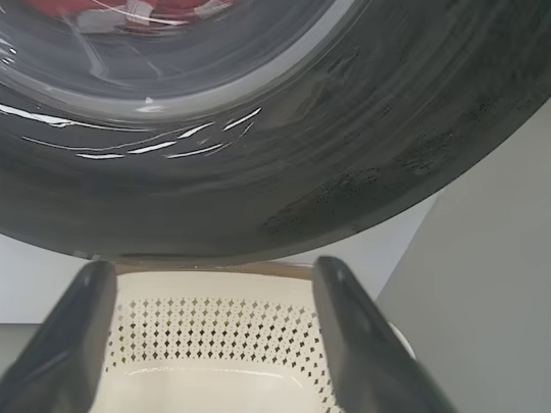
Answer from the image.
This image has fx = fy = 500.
dist pixel [309, 112] to pixel [442, 299] (cm)? Leave out the unit. 48.4
Looking at this photo, what's the depth of pixel [442, 299] (cm)? Leave out the unit. 74.3
Please estimate how far pixel [509, 290] lies from pixel [537, 311]. Report lengths in cm. Leave out the unit. 4.6
Okay, pixel [509, 290] versus pixel [309, 112]: which one's closer to the camera? pixel [309, 112]
What's the camera depth reading for pixel [481, 282] (cm)? Leave out the unit. 78.9
How much farther than pixel [202, 73] is pixel [537, 311] from the camera (cm)? Leave out the unit. 38.2
